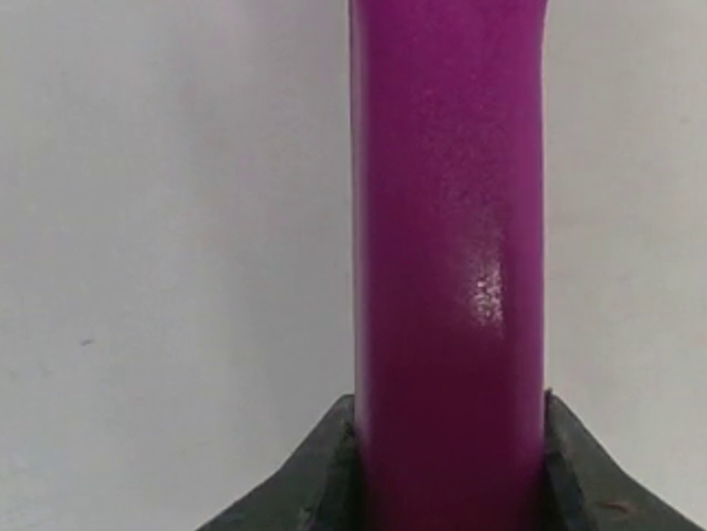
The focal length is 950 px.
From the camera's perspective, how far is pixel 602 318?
7.96 inches

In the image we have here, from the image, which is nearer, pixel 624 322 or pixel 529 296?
pixel 529 296

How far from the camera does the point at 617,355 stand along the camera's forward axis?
20.3 cm

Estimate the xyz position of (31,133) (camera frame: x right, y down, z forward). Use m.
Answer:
(-0.056, -0.023, 0.176)

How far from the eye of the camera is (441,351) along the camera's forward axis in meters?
0.111

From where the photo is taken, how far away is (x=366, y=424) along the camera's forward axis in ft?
0.373

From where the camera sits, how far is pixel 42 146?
0.176 m

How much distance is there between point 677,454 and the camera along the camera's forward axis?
0.682 ft

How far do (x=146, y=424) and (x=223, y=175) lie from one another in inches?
1.92

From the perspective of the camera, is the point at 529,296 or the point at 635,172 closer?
the point at 529,296

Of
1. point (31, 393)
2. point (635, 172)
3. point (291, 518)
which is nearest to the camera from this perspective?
point (291, 518)

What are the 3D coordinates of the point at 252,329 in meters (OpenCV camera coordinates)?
(-0.019, 0.012, 0.185)

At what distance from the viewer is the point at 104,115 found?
0.178 metres

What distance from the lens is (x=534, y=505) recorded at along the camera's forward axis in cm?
11.3

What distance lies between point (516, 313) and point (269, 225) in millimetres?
83

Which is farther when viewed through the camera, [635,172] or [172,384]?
[635,172]

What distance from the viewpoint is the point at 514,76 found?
0.364ft

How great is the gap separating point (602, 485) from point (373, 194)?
0.043 metres

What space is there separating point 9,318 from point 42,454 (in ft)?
0.083

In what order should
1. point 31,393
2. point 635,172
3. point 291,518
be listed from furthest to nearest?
point 635,172
point 31,393
point 291,518

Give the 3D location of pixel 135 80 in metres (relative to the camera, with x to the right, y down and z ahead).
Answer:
(-0.039, -0.033, 0.179)
